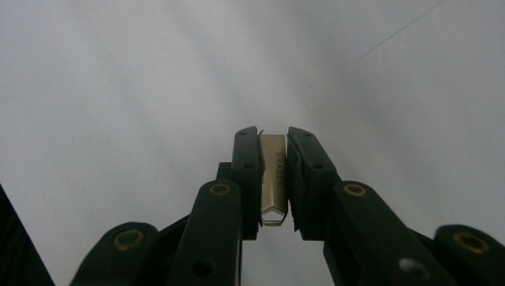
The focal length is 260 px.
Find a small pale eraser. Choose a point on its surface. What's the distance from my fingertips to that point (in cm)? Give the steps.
Where the fingertips would meet: at (272, 158), depth ~ 11.2 cm
Small pale eraser: at (274, 179), depth ~ 8.8 cm
Forward = object depth - fingertip depth = 8.8 - 11.2 = -2.4 cm
Right of the fingertips ~ -0.1 cm
Down from the fingertips ~ 0.6 cm
Straight-line distance = sqrt(forward**2 + right**2 + down**2) = sqrt((-2.4)**2 + (-0.1)**2 + 0.6**2) = 2.5 cm
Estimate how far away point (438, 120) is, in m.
0.14
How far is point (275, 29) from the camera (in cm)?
14.8
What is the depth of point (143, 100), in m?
0.15
